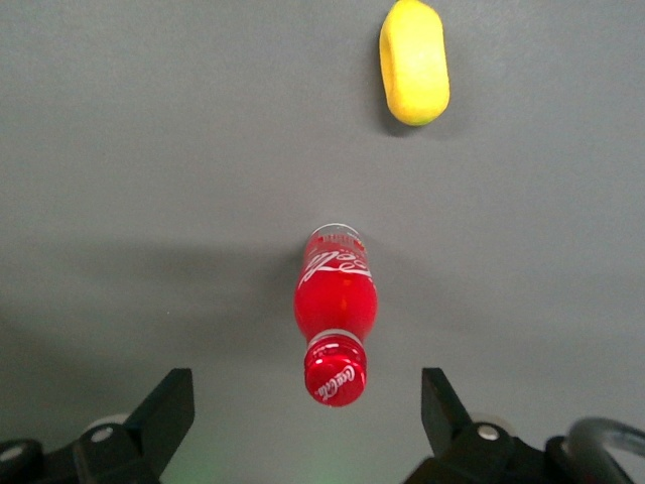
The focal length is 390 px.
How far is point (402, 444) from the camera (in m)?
0.400
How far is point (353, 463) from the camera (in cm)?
40.6
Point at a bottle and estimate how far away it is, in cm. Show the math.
Position in the image: (335, 299)
Edges: (294, 315), (375, 315)
Size in pixels = 375 - 294 = 81 px
Actual size: about 4.6 cm
Distance = focal length * actual size / size in pixels = 390 * 4.6 / 81 = 22.1 cm
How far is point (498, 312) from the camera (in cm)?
36.0
